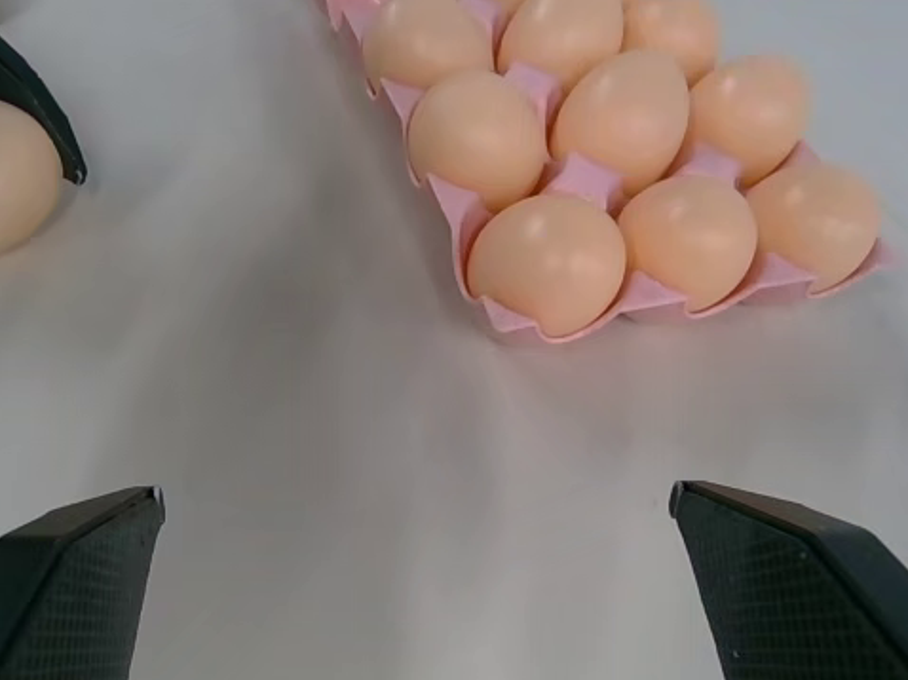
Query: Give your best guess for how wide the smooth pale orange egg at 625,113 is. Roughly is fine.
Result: roughly 4 cm
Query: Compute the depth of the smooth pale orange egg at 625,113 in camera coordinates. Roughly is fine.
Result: roughly 23 cm
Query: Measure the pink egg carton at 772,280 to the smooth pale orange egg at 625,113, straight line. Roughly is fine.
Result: roughly 7 cm
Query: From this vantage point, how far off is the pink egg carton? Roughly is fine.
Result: roughly 22 cm
